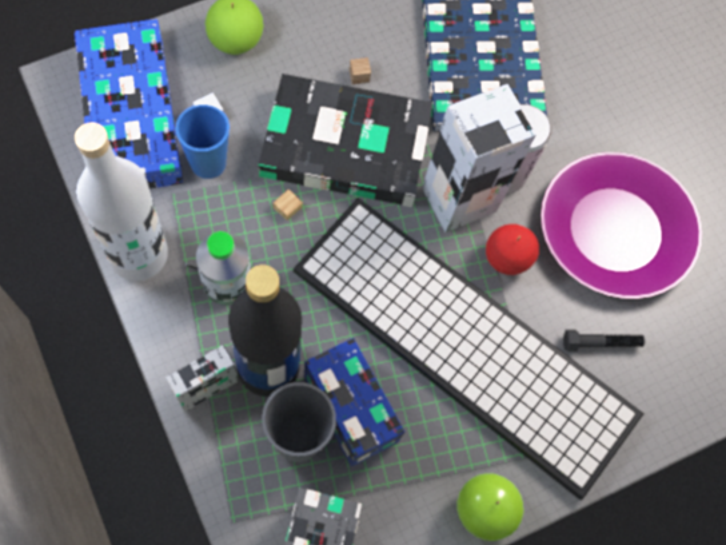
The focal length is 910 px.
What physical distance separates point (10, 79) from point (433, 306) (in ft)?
5.064

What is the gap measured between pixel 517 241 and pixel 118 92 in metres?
0.544

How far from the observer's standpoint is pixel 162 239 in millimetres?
1092

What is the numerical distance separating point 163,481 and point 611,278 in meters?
1.119

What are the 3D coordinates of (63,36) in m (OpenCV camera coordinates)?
(-0.764, -0.602, 2.263)

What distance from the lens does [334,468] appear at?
3.485 feet

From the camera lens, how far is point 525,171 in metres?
1.151

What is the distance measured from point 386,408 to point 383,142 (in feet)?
1.173

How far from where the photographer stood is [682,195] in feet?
3.949

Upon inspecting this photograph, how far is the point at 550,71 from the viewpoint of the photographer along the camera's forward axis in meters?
1.283

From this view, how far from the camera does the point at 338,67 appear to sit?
126.0 cm

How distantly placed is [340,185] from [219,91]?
22.6cm

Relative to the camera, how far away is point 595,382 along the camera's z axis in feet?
3.643

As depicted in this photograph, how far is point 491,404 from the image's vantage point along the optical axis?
42.82 inches

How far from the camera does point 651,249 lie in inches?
46.97

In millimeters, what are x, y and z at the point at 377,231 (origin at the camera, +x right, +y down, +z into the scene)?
(17, -52, 1155)

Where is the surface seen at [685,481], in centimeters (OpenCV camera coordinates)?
(67.9, 44.2, 198.9)
